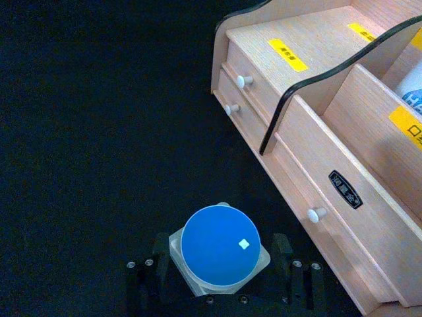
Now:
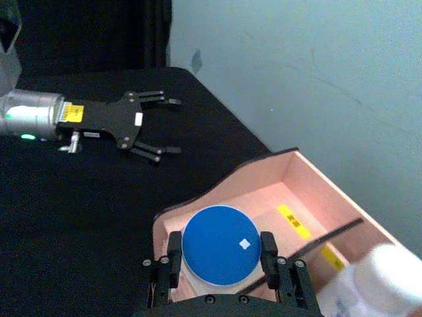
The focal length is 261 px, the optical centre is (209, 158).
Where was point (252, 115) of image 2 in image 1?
out of view
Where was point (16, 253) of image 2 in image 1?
[72, 86]
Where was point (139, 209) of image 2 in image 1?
[187, 54]
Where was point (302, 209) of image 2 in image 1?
[376, 28]
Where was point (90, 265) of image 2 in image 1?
[146, 97]
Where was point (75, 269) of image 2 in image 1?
[132, 99]
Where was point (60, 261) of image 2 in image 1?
[117, 93]
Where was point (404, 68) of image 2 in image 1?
out of view
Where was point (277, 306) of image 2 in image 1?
on the gripper
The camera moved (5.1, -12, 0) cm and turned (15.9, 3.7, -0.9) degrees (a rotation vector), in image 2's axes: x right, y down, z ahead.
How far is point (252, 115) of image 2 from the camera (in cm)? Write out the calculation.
In image 1: out of view, so can't triangulate
Depth by eye ≈ 58.4 cm
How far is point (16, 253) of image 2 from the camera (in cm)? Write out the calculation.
In image 1: (72, 86)
Lens distortion: small
With the camera's turn undone = (72, 86) rotated by (-15.9, -3.7, 0.9) degrees = (56, 157)
Parallax in y = 157 - 253 = -96 px
Pixels from centre = 157 - 158 = -1 px
Depth = (focal length * move down - pixels from centre * move ahead) / parallax = (261 * (-12) - (-1) * 0) / (-96) = (-3132 - 0) / (-96) = -3132 / (-96) = 32.6 cm
